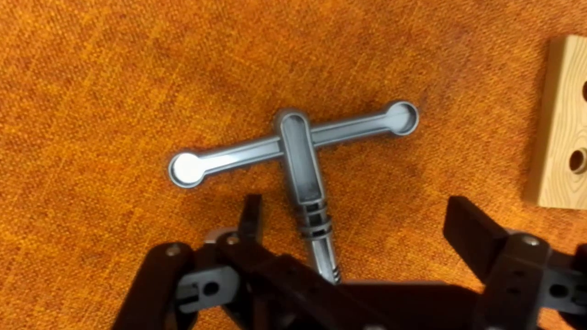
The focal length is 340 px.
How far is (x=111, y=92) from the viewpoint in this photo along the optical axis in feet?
0.511

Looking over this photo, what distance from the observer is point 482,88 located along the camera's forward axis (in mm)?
177

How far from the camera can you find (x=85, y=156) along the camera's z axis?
15.7 centimetres

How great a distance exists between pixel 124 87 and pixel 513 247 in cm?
17.0

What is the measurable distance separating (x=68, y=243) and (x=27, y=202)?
1.00 inches

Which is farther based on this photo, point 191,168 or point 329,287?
point 191,168

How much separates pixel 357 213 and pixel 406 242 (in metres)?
0.032

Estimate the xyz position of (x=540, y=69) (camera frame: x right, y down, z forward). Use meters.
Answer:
(0.132, -0.052, 0.179)

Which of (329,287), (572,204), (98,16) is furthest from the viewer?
(572,204)

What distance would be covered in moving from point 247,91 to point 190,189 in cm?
5.6

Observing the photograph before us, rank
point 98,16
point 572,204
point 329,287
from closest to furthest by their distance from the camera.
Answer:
point 329,287 → point 98,16 → point 572,204

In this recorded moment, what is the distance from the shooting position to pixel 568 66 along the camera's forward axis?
166mm

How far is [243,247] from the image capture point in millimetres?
110

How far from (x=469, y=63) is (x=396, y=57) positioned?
0.040 m

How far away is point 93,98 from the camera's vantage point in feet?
0.508

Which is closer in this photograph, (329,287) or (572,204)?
(329,287)

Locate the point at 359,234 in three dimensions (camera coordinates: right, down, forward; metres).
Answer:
(0.034, 0.035, 0.174)

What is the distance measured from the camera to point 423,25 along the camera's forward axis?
169 mm

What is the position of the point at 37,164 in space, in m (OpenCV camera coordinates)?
(-0.116, -0.001, 0.153)

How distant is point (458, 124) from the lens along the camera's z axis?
0.581 ft

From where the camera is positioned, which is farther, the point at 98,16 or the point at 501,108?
the point at 501,108

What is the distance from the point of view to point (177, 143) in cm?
16.3

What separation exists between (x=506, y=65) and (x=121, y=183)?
0.669ft
